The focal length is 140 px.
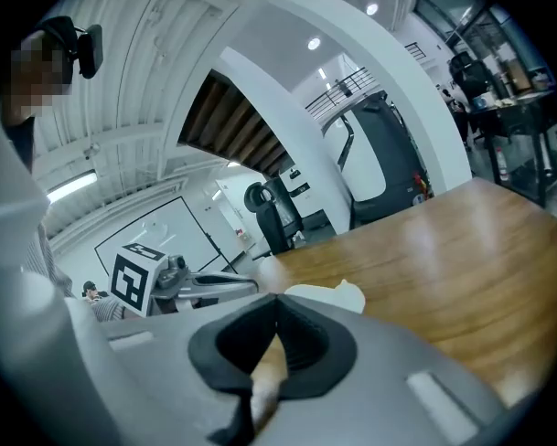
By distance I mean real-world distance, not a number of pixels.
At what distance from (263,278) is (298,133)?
4.632 feet

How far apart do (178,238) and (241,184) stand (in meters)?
2.772

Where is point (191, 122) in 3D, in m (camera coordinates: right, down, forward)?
(-1.316, -1.551, 1.629)

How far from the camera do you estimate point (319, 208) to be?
6.031 feet

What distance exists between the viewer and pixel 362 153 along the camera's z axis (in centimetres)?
99.7

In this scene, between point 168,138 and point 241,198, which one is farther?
point 241,198

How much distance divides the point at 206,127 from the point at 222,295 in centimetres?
254.1

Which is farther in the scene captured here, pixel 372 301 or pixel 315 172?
pixel 315 172

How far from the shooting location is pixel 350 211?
62.30 inches

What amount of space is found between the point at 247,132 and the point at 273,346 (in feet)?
8.452

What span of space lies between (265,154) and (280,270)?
267.3 cm

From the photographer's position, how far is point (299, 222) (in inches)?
89.69

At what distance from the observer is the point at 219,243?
9.938 ft

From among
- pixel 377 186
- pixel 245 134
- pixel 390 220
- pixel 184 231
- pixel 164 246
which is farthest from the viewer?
pixel 245 134

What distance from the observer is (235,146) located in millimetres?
2271

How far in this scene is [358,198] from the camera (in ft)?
4.098

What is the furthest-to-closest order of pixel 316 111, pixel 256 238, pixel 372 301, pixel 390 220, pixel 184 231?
pixel 316 111, pixel 256 238, pixel 184 231, pixel 390 220, pixel 372 301

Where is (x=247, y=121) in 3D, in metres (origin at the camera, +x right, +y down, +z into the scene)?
(-0.503, -1.670, 1.942)

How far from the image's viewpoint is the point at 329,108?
15.509 ft

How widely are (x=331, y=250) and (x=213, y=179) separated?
149.09 inches

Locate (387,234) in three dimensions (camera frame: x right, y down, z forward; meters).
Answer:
(0.310, 0.031, 0.335)

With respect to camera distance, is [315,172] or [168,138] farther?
[168,138]

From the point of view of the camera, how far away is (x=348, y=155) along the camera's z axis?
108.5cm
